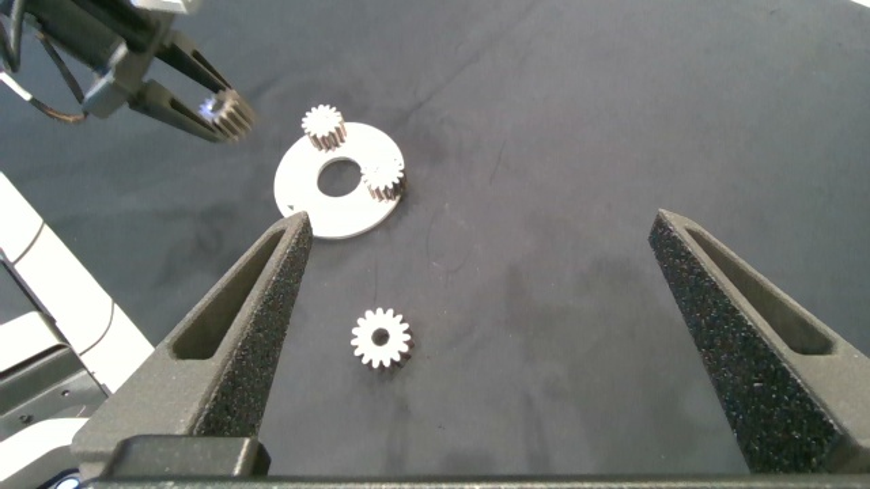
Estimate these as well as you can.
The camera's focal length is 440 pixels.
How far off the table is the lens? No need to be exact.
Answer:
40cm.
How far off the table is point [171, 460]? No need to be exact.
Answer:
34cm.
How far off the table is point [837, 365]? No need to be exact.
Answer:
32cm.
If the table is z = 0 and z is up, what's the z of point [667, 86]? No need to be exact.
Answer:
0cm.
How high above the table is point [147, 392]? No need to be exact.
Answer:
33cm.
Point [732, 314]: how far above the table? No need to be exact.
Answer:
31cm.
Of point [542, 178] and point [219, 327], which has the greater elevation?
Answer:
Point [219, 327].
